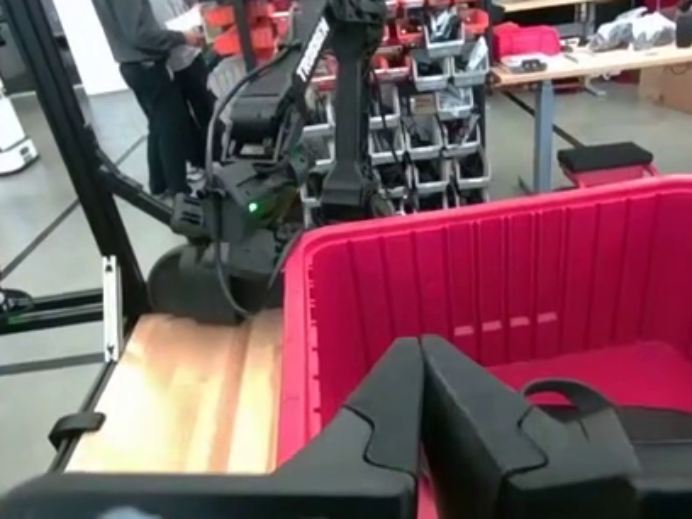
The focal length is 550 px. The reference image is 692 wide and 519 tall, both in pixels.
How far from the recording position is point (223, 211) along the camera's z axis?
58.9cm

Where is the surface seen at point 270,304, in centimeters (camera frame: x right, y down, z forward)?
(-10.9, 6.6, 80.2)

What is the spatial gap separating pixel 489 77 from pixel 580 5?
204.1 centimetres

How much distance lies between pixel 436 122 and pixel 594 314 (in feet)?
6.037

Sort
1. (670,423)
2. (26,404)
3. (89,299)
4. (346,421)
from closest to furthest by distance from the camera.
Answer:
1. (346,421)
2. (670,423)
3. (89,299)
4. (26,404)

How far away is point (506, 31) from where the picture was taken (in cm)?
230.0

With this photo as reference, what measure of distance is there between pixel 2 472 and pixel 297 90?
1702 millimetres

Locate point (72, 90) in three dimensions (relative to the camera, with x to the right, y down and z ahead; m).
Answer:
(-0.352, -0.217, 0.714)

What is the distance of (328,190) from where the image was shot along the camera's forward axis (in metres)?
0.771

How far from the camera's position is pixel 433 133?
2368 mm

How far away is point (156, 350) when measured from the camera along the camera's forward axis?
76.7 centimetres

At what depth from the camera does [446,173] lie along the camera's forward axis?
2.453 m

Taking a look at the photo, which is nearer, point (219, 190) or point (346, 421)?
point (346, 421)

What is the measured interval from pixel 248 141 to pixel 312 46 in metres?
0.148

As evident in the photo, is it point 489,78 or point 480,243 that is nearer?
point 480,243

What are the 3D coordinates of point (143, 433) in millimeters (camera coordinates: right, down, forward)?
(-231, 198, 627)

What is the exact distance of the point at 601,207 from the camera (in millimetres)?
545

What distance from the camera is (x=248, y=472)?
55.5 cm

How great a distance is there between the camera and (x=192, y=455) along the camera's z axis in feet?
1.928

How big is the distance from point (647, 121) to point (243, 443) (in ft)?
12.627

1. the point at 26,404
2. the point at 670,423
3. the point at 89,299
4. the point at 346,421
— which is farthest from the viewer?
the point at 26,404

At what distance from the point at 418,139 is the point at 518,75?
0.486 meters

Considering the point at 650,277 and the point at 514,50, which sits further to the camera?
the point at 514,50
